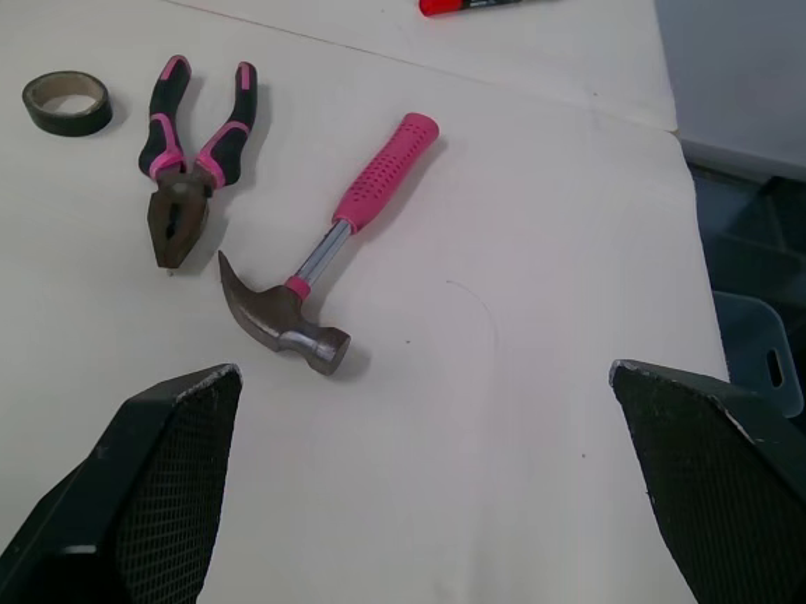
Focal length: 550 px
- If this photo were flipped top to bottom, which half would the black tape roll appear in, right or left?
- Left.
- If the arm on the image's left takes whichever of the two is further left, which does it take, the black-and-pink handle or the black tape roll?
- The black tape roll.
